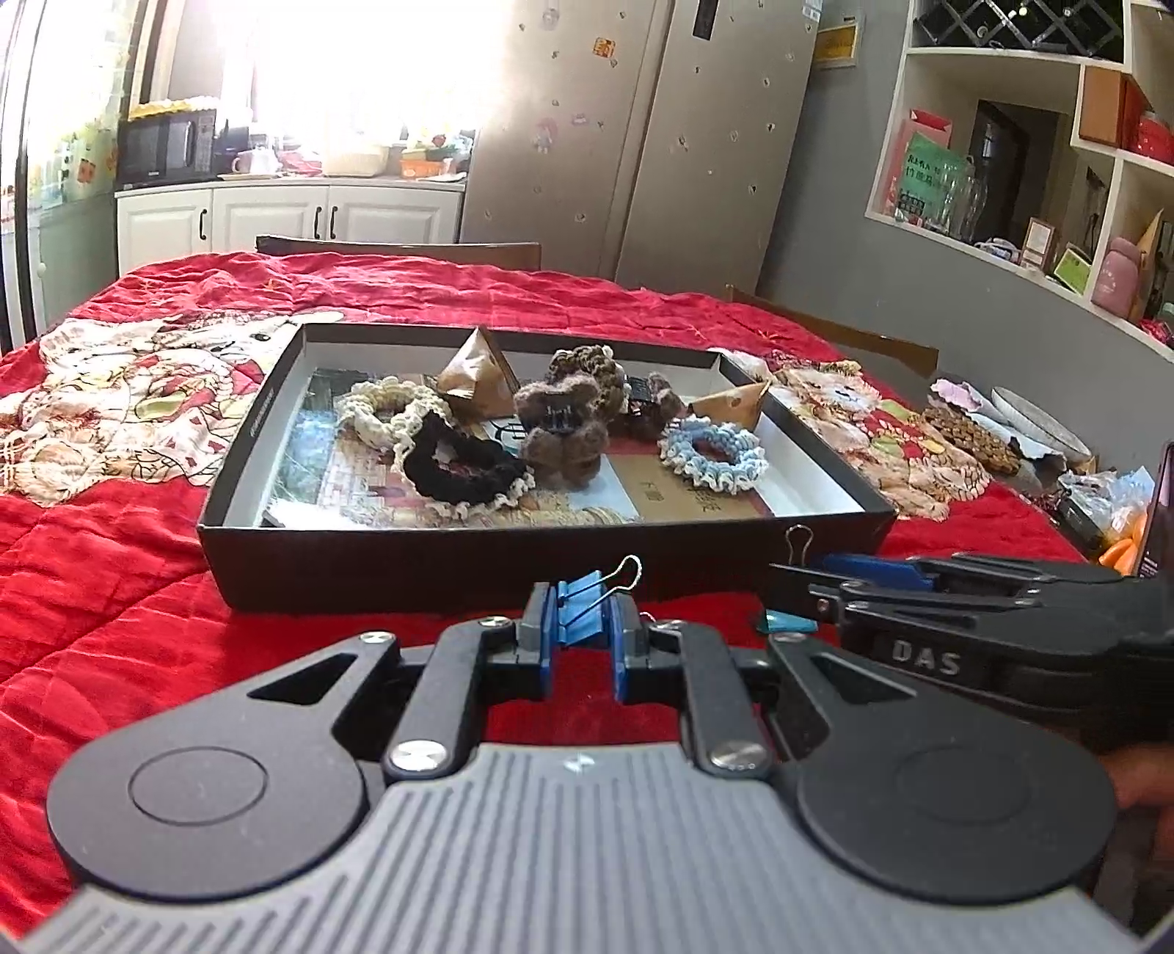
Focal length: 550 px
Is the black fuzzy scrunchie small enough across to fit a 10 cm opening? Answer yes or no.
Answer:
Yes
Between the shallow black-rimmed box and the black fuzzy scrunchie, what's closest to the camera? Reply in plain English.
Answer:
The shallow black-rimmed box is nearer.
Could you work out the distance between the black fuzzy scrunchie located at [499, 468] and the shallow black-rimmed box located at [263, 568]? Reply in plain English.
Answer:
My estimate is 12.0 cm.
